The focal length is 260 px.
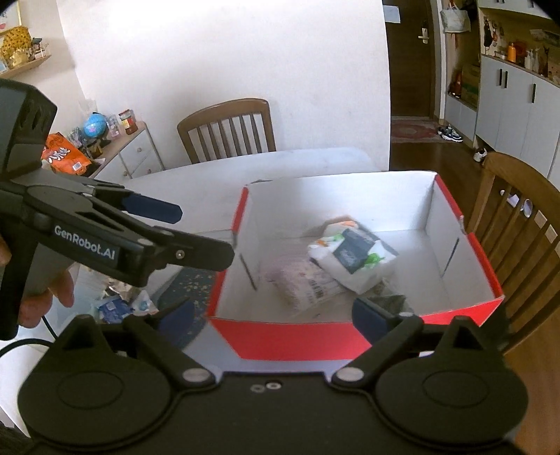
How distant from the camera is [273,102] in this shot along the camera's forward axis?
1145 millimetres

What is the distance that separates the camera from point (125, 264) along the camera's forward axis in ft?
0.325

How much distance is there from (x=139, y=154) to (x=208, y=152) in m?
0.371

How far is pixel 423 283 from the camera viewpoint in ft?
1.029

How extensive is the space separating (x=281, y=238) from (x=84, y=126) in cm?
136.7

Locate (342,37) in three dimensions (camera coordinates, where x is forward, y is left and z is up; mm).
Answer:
(883, -310, 910)

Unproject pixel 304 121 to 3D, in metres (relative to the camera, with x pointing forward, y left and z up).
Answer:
(1.209, -0.152, 0.592)

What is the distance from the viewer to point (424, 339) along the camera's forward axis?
76 millimetres

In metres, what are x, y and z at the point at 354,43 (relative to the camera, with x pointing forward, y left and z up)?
(0.898, -0.364, 0.890)

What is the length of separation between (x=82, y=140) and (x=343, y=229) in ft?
4.696

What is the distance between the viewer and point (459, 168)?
1.724 m

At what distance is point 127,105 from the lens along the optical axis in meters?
1.132

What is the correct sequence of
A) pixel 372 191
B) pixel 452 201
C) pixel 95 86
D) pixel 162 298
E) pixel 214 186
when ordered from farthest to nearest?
pixel 95 86 → pixel 214 186 → pixel 162 298 → pixel 372 191 → pixel 452 201

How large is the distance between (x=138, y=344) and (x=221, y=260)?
93 mm

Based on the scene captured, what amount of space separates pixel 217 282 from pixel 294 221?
18.5 centimetres

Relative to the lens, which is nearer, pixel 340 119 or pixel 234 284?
pixel 234 284

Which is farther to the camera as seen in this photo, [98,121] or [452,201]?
[98,121]

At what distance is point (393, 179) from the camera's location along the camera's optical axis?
328 millimetres

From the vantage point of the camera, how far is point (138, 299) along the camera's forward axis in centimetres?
36.8

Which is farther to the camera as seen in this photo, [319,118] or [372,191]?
[319,118]

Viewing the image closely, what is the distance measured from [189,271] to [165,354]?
0.371 m

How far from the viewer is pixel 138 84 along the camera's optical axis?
1055 millimetres

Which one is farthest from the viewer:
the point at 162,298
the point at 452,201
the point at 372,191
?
the point at 162,298
